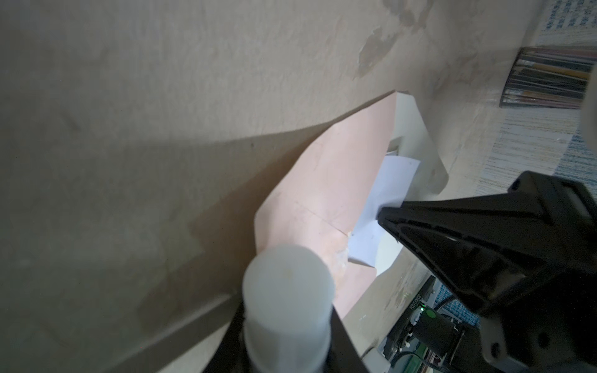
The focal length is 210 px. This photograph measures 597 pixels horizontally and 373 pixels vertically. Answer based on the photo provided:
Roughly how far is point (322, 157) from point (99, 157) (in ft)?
0.247

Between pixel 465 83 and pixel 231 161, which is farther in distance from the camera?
pixel 465 83

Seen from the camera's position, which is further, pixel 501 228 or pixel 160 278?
pixel 501 228

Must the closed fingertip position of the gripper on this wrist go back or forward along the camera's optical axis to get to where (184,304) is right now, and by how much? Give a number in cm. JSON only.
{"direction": "back", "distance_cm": 2.0}

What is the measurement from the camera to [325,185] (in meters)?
0.102

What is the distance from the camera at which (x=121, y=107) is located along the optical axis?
0.154 feet

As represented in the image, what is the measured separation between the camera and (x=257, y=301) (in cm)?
6.1

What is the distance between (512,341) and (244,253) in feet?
0.490

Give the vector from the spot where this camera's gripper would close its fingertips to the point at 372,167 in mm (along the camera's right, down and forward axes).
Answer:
(52, -58, 31)

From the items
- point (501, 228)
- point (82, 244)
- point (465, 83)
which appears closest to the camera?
point (82, 244)

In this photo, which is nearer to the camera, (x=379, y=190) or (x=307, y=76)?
(x=307, y=76)

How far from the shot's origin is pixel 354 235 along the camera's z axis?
0.451 feet

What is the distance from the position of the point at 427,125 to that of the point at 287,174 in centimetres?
14.4

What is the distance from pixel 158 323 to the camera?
7.0 centimetres

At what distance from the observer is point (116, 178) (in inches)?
1.99

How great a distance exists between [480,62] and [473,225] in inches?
7.07

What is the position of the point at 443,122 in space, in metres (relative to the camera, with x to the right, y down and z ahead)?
(0.142, -0.049, 0.189)

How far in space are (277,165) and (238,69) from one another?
0.109 feet

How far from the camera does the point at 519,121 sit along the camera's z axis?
46.0cm

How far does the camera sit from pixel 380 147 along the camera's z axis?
0.408 ft

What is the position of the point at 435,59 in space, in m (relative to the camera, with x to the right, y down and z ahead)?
(0.100, -0.075, 0.139)

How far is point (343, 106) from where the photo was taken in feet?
0.310

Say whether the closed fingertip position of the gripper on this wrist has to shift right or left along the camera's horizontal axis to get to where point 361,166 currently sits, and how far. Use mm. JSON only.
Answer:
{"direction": "right", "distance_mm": 43}

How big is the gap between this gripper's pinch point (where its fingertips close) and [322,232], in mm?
37

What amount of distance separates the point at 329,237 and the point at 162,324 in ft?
0.272

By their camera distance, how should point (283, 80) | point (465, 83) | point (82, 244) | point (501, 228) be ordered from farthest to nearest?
point (465, 83) > point (501, 228) > point (283, 80) > point (82, 244)

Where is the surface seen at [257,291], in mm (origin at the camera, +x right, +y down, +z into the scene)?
(-9, 31, 63)
